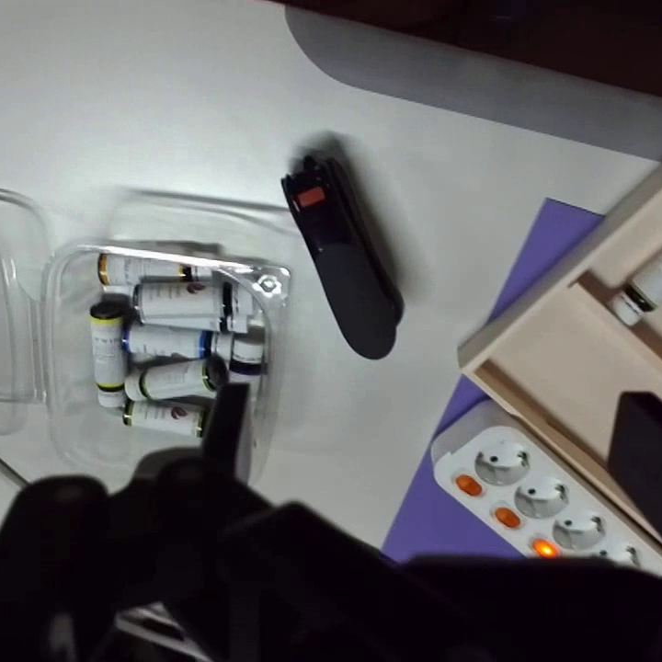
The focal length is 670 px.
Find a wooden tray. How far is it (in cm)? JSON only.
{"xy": [645, 345], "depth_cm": 45.1}
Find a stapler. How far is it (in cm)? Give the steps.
Location: (350, 270)
Edges: (305, 157), (388, 354)
Span in the image = sqrt((388 - 305)**2 + (354 - 157)**2) = 214 px
Physical span ~ 13.4 cm
Distance from the camera = focal length * physical span / span in the image = 670 * 13.4 / 214 = 42.0 cm
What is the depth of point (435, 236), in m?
0.451
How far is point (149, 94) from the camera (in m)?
0.424
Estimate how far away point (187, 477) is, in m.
0.113
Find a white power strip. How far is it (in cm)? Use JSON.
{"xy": [485, 442], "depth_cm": 47.9}
